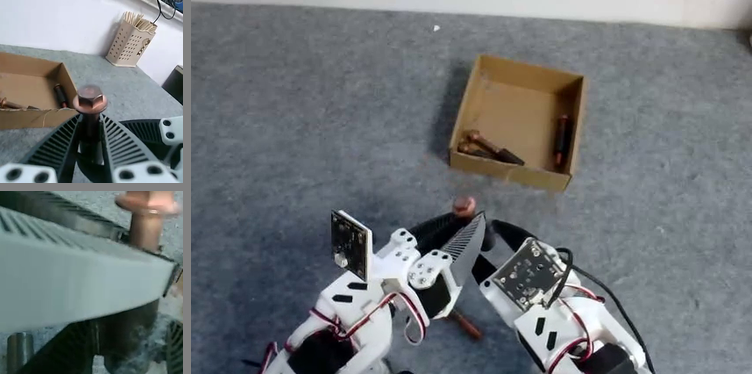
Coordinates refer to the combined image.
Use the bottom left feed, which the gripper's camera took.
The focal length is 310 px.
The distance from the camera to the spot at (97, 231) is 10.2 centimeters.
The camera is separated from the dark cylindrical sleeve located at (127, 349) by 10.6 centimeters.
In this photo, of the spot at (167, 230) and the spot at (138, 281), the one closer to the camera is the spot at (138, 281).
